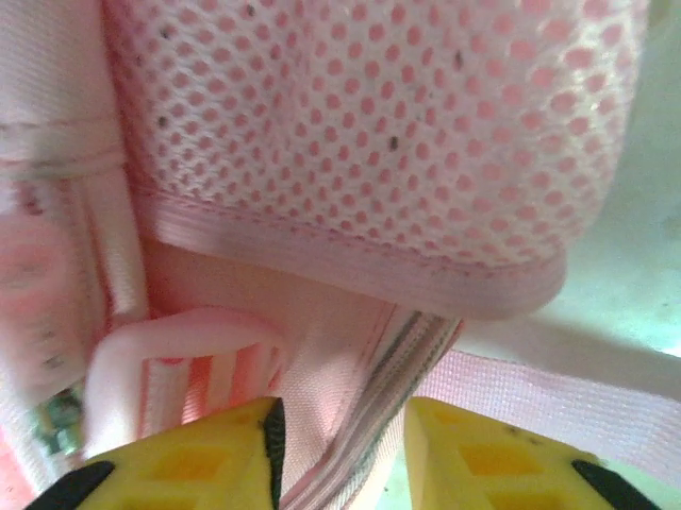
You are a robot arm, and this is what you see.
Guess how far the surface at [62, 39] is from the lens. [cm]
Roughly 7.1 centimeters
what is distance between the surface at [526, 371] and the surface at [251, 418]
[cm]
Roughly 8.4 centimeters
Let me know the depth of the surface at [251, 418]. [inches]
Roughly 3.5 inches
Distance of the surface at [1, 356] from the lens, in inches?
Roughly 3.3 inches
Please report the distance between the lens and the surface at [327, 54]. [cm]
Roughly 7.3 centimeters
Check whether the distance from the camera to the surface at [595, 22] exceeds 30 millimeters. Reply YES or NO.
YES
